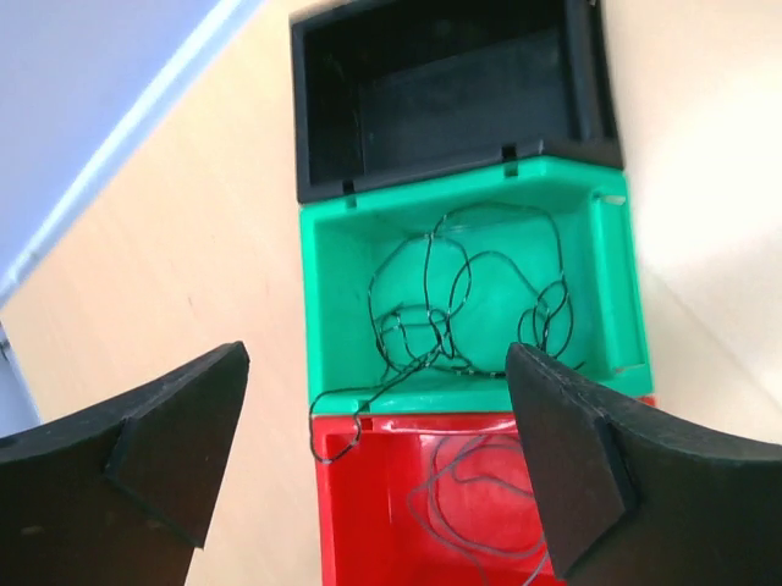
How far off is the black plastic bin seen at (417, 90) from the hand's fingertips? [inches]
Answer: ~9.9 inches
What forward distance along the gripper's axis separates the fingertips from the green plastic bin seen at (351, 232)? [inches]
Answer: ~5.5 inches
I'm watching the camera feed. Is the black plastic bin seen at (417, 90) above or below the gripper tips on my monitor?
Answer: above
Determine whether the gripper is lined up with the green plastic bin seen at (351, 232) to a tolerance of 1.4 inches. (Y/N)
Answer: N
